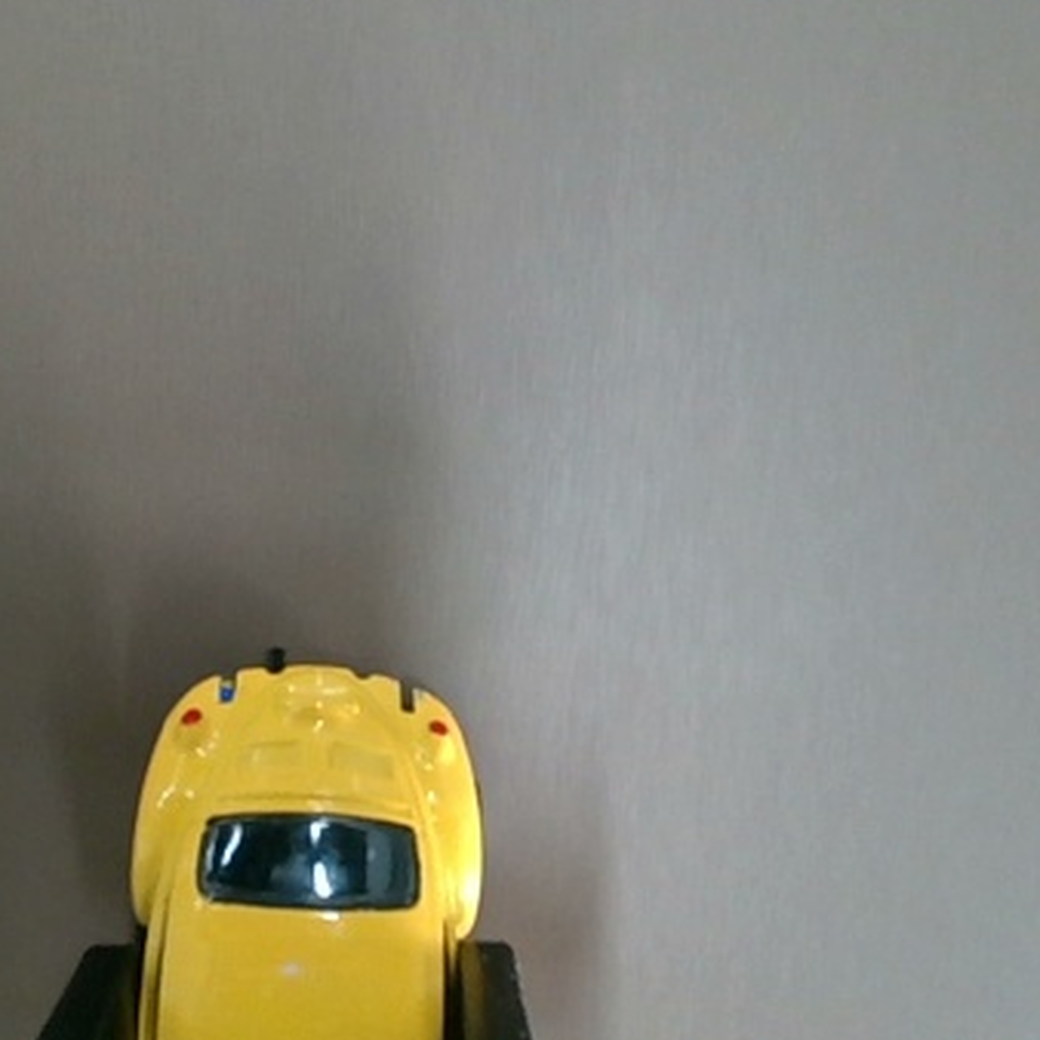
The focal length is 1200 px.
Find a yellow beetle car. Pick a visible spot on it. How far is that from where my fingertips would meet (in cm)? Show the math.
Where the fingertips would meet: at (294, 1008), depth ≈ 16.4 cm
Yellow beetle car: at (309, 829), depth ≈ 13.1 cm
Forward = object depth - fingertip depth = 13.1 - 16.4 = -3.3 cm
Right of the fingertips ≈ 0.4 cm
Down from the fingertips ≈ -3.2 cm
Distance = √(forward² + right² + down²) = √((-3.3)² + 0.4² + (-3.2)²) = 4.6 cm
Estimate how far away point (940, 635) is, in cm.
16.8
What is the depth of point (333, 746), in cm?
13.9
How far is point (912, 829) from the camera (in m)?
0.169
